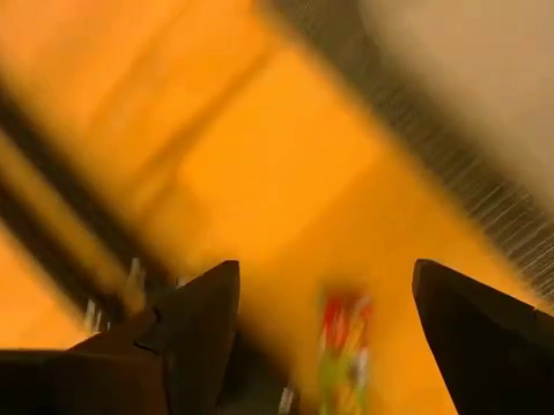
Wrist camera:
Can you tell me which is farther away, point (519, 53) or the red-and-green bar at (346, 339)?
Probably the red-and-green bar at (346, 339).
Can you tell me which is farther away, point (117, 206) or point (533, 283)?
Probably point (117, 206).
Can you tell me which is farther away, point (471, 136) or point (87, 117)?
Probably point (87, 117).
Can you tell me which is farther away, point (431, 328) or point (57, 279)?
Probably point (57, 279).
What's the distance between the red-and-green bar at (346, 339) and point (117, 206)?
approx 19.2 cm
